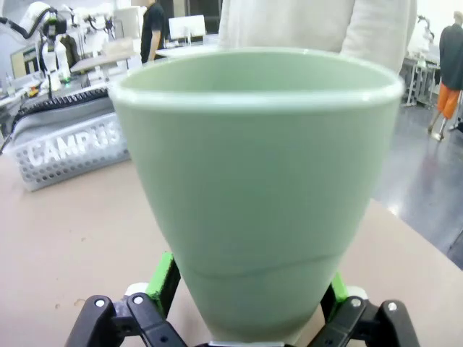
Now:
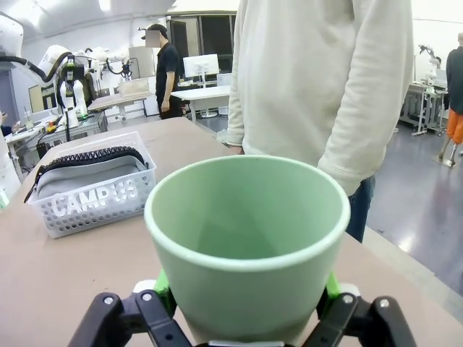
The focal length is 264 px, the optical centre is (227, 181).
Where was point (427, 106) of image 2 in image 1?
[417, 79]
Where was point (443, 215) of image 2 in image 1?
[431, 186]
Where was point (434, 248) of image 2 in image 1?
[421, 217]
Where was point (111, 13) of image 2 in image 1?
out of view
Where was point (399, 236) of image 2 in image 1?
[386, 203]
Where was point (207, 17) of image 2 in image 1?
out of view
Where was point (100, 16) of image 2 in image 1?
out of view
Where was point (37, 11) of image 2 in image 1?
out of view
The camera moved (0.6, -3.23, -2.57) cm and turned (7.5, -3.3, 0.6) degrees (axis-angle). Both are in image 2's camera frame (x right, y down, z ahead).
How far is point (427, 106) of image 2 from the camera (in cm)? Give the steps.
Same point in image 1: (417, 79)
Lens distortion: too large to triangulate
Depth ≈ 293.2 cm
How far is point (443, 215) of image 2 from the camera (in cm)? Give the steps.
Same point in image 1: (431, 186)
Lens distortion: too large to triangulate
Depth ≈ 144.0 cm
